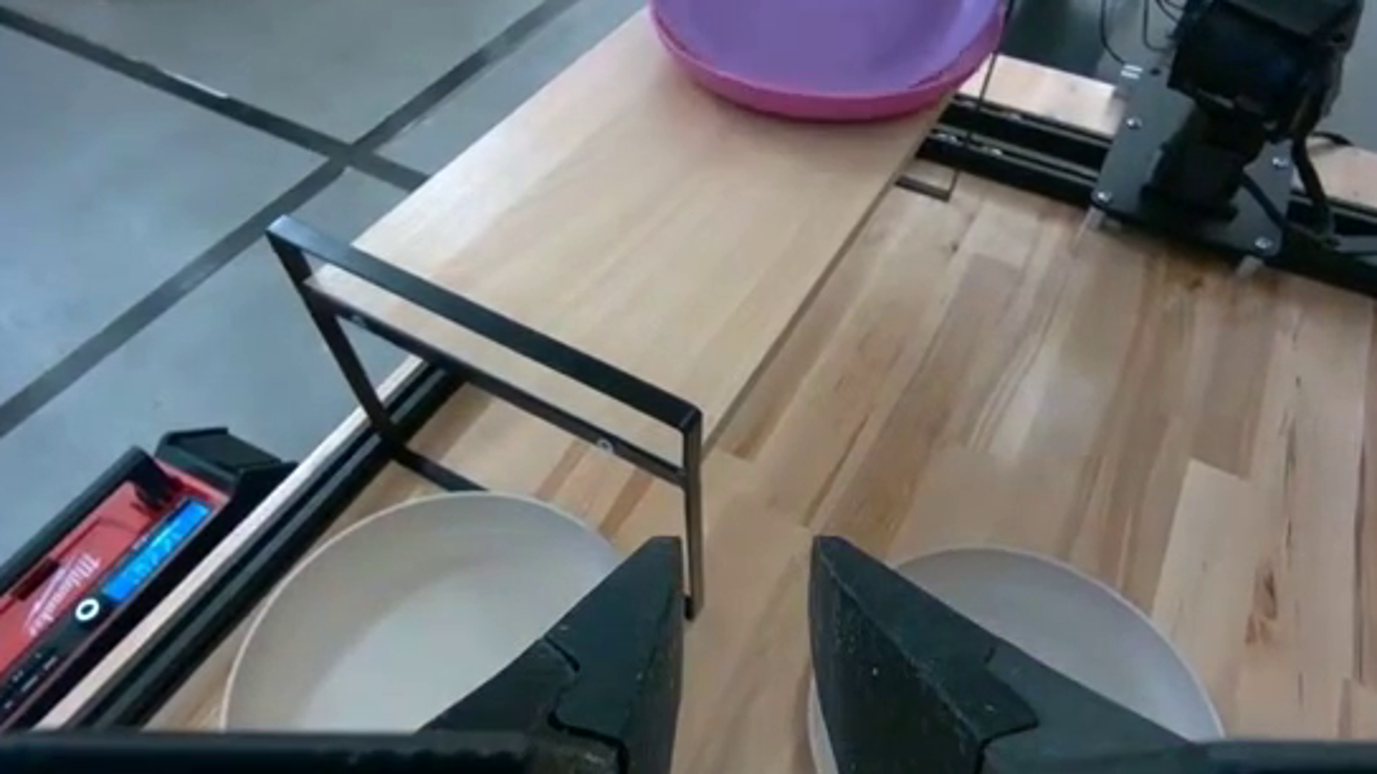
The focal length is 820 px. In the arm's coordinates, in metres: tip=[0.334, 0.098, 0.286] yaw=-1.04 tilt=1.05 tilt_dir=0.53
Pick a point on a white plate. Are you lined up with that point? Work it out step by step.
White plate: pixel (436, 588)
Spot straight below the gripper: below the image
Gap right in the image ≈ -0.144 m
Gap up in the image ≈ 0.158 m
Image right, in the arm's axes = (cos(yaw), sin(yaw)) = (cos(-1.04), sin(-1.04)) = (0.506, -0.862)
Image up, in the arm's axes = (-sin(yaw), cos(yaw)) = (0.862, 0.506)
Move = gap right × image right + gap up × image up = -0.144 × (0.506, -0.862) + 0.158 × (0.862, 0.506) = (0.063, 0.204) m
New position = tip + move = (0.334, 0.098) + (0.063, 0.204) = (0.397, 0.302) m
Length of the move = √(0.063² + 0.204²) = 0.214 m
Lined up (within 0.02 m)? 0.214 ≥ 0.02, so no
